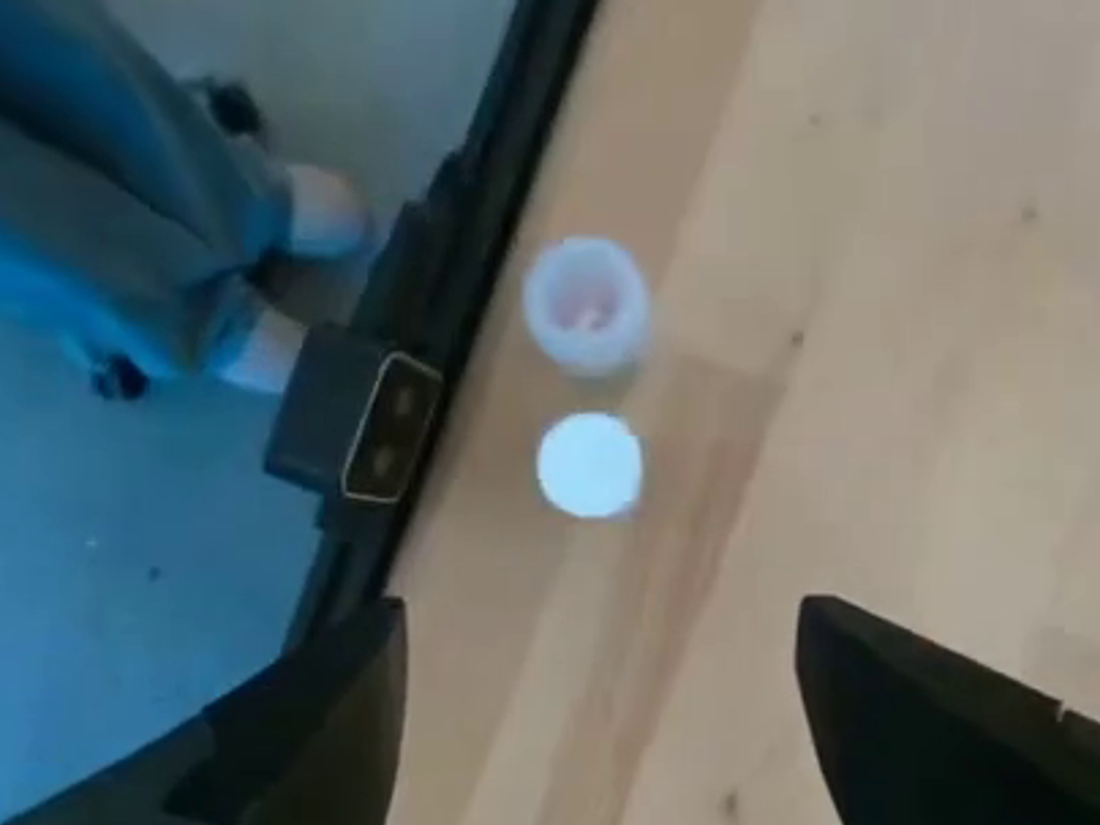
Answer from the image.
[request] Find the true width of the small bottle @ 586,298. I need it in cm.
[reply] Around 3.3 cm
